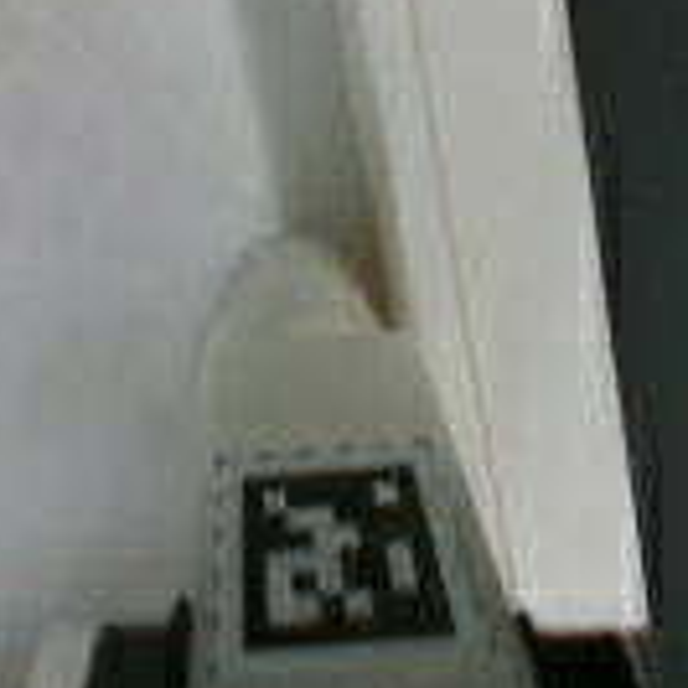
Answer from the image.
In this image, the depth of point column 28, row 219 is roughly 13 cm.
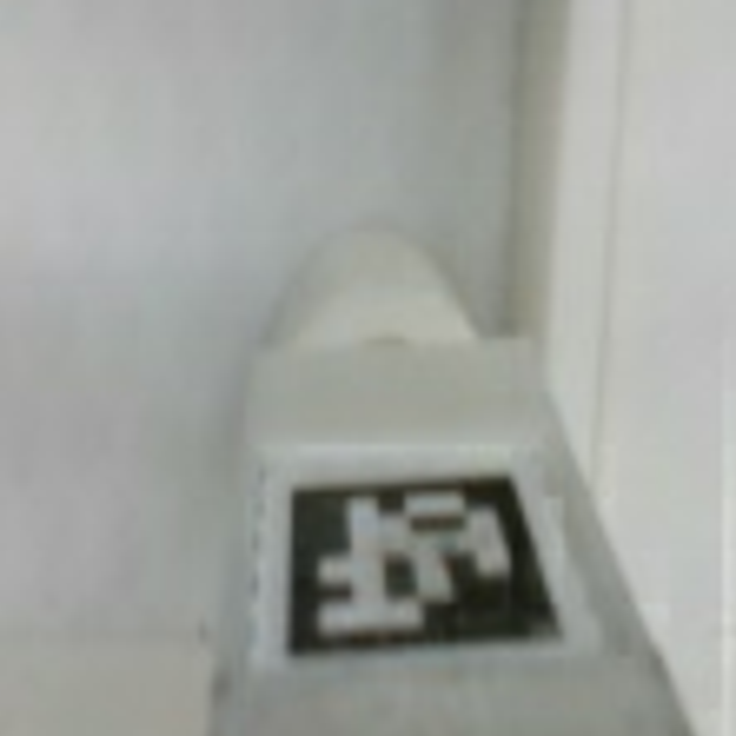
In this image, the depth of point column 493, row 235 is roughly 15 cm.
